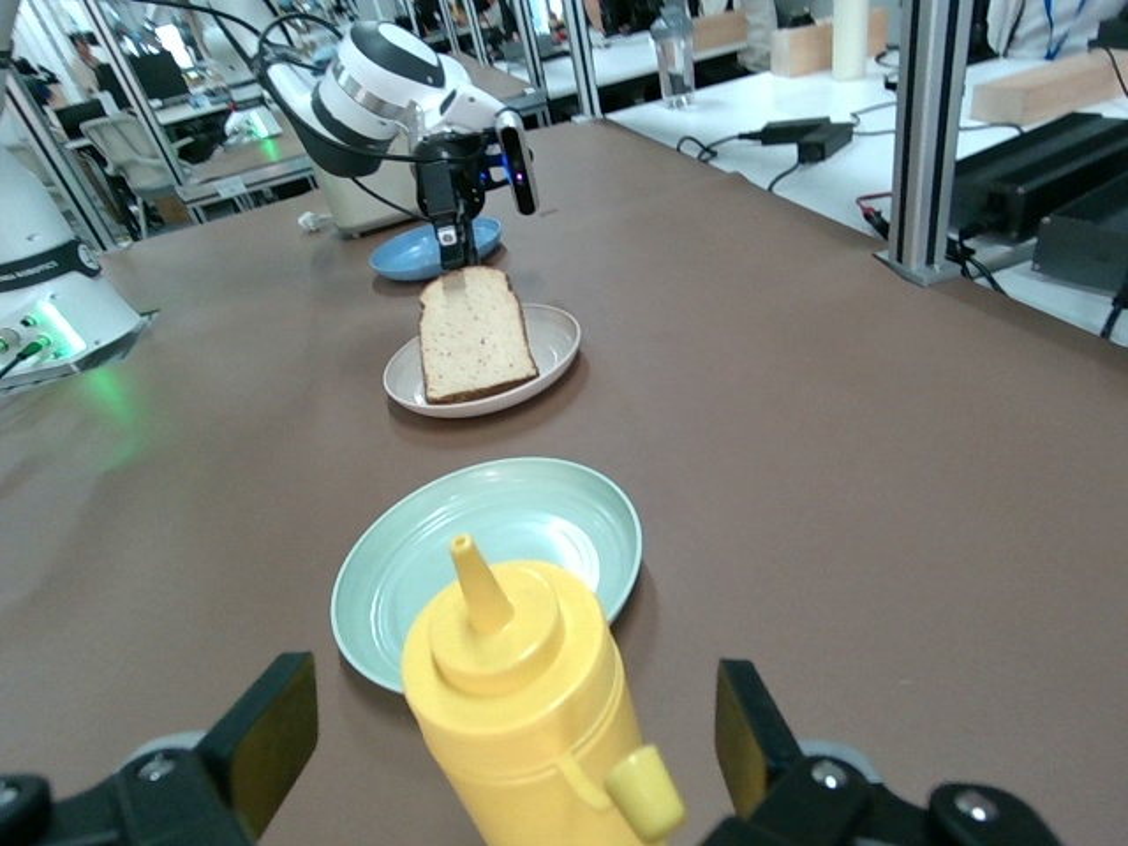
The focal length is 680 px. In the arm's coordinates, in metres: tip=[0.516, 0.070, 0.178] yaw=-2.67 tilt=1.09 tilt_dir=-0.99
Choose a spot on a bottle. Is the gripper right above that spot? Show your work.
Bottle: pixel (515, 679)
Spot straight below the gripper: (533, 697)
Offset right in the image ≈ -0.004 m
Offset up in the image ≈ 0.004 m
Image right, in the arm's axes = (cos(yaw), sin(yaw)) = (cos(-2.67), sin(-2.67)) = (-0.891, -0.454)
Image up, in the arm's axes = (-sin(yaw), cos(yaw)) = (0.454, -0.891)
Move = offset right · image right + offset up · image up = -0.004 · (-0.891, -0.454) + 0.004 · (0.454, -0.891) = (0.005, -0.002) m
Goal = tip + move = (0.516, 0.070) + (0.005, -0.002) = (0.521, 0.068) m
Distance to move = √(0.005² + (-0.002)²) = 0.005 m
Lined up (within 0.02 m)? 0.005 < 0.02, so yes
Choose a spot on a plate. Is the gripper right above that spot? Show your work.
Plate: pixel (541, 510)
Spot straight below the gripper: (533, 697)
Offset right in the image ≈ -0.040 m
Offset up in the image ≈ 0.257 m
Image right, in the arm's axes = (cos(yaw), sin(yaw)) = (cos(-2.67), sin(-2.67)) = (-0.891, -0.454)
Image up, in the arm's axes = (-sin(yaw), cos(yaw)) = (0.454, -0.891)
Move = offset right · image right + offset up · image up = -0.040 · (-0.891, -0.454) + 0.257 · (0.454, -0.891) = (0.152, -0.211) m
Goal = tip + move = (0.516, 0.070) + (0.152, -0.211) = (0.668, -0.141) m
Distance to move = √(0.152² + (-0.211)²) = 0.260 m
Lined up (within 0.02 m)? 0.260 ≥ 0.02, so no
